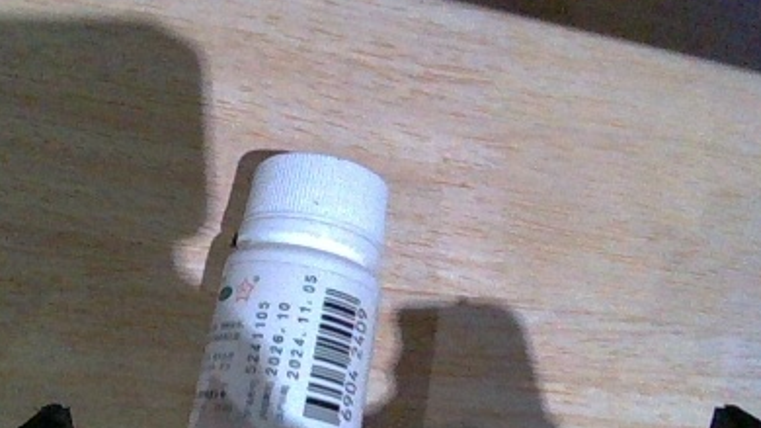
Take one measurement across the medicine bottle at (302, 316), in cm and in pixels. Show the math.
Actual size ≈ 2.7 cm
Edges: (218, 300), (373, 331)
Size in pixels = √((373 − 218)² + (331 − 300)²) = 158 px
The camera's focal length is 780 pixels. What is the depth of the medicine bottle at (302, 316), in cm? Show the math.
Distance from the camera = focal length × actual size / size in pixels = 780 × 2.7 / 158 = 13.3 cm
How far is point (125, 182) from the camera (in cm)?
15.7
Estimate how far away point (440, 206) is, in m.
0.17
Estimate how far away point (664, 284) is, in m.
0.18
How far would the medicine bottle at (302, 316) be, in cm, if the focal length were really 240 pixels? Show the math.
Distance from the camera = focal length × actual size / size in pixels = 240 × 2.7 / 158 = 4.1 cm
